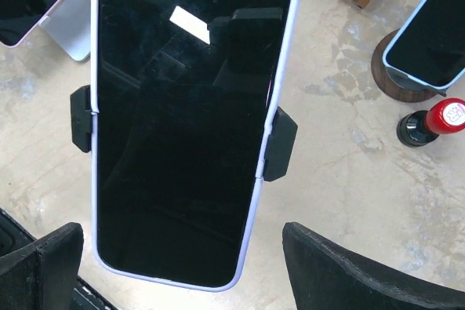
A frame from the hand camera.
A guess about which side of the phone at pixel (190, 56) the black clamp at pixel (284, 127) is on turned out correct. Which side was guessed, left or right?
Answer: right
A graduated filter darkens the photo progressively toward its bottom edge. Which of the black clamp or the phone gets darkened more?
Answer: the black clamp
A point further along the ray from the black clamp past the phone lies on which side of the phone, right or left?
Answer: left
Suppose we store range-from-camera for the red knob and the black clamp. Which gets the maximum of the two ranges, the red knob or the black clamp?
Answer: the red knob
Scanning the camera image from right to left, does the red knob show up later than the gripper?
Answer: no
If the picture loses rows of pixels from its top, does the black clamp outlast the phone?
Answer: yes
